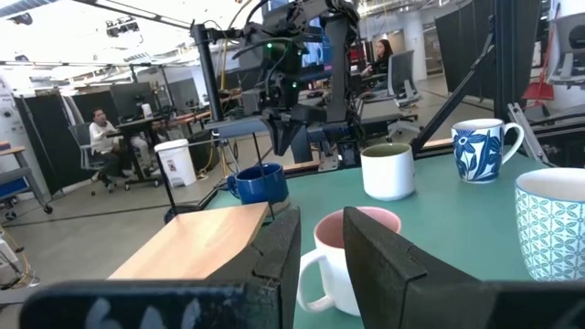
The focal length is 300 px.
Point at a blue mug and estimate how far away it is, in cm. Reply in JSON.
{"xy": [247, 183], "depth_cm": 59.7}
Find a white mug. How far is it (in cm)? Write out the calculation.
Position in the image: (387, 158)
Endpoints: (363, 174), (413, 169)
Size in pixels = √((413 - 363)² + (174 - 169)²) = 50 px
True size ≈ 9.3 cm
Distance from the camera = focal length × true size / size in pixels = 300 × 9.3 / 50 = 55.8 cm
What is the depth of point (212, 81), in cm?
126.8
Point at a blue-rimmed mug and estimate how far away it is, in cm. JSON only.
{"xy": [478, 133], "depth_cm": 51.2}
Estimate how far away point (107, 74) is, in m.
5.18
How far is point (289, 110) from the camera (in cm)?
53.6
